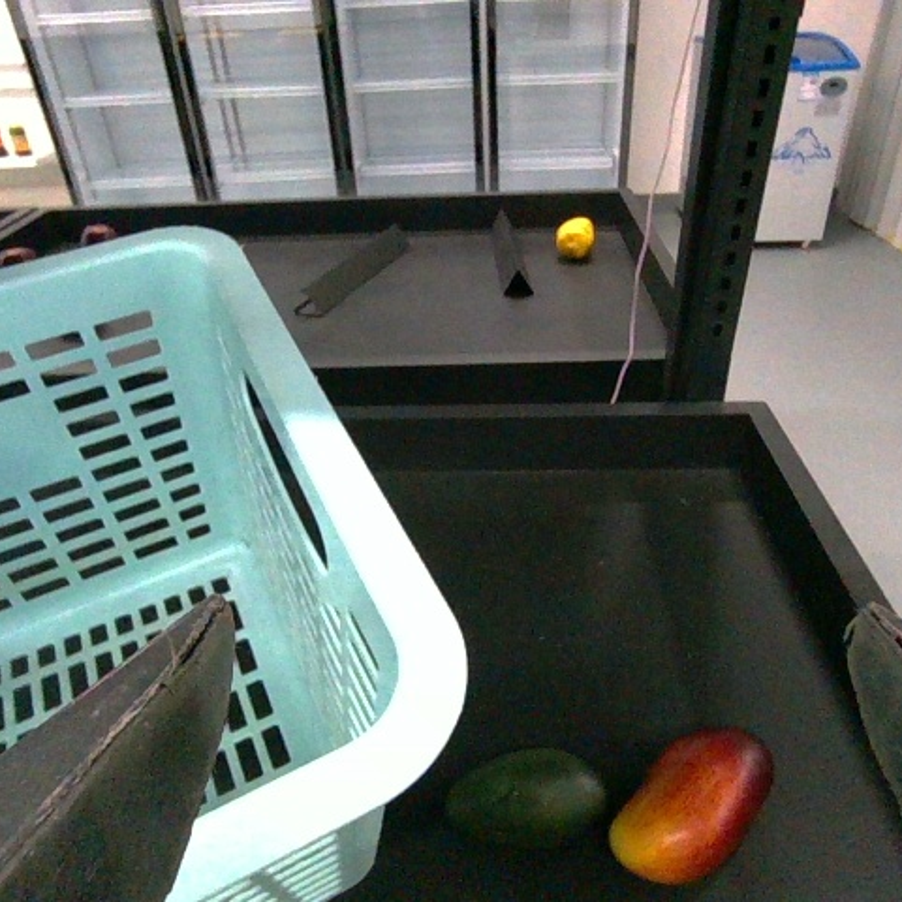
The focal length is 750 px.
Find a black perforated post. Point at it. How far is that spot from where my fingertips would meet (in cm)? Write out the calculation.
Where the fingertips would meet: at (538, 627), depth ≈ 10.0 cm
Black perforated post: at (752, 32), depth ≈ 62.1 cm
Ahead = object depth - fingertip depth = 62.1 - 10.0 = 52.1 cm
Right of the fingertips ≈ 22.1 cm
Down from the fingertips ≈ -38.0 cm
Total distance = √(ahead² + right² + down²) = √(52.1² + 22.1² + (-38.0)²) = 68.2 cm
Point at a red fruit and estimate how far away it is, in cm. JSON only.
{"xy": [686, 818], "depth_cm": 44.3}
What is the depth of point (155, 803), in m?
0.08
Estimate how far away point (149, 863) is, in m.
0.08
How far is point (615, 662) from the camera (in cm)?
60.6
